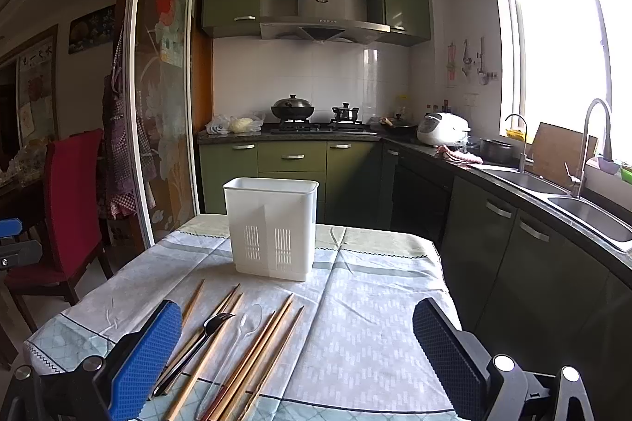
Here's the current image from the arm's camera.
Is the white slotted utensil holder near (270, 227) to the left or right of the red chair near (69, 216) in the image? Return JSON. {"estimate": "right"}
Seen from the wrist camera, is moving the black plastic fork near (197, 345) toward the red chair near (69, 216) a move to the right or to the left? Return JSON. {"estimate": "left"}
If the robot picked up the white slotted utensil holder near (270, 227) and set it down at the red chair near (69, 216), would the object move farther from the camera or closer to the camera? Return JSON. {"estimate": "farther"}
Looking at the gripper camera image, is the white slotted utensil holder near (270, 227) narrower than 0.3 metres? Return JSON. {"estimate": true}
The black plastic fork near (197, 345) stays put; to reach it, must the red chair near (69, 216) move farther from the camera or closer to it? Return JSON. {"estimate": "closer"}
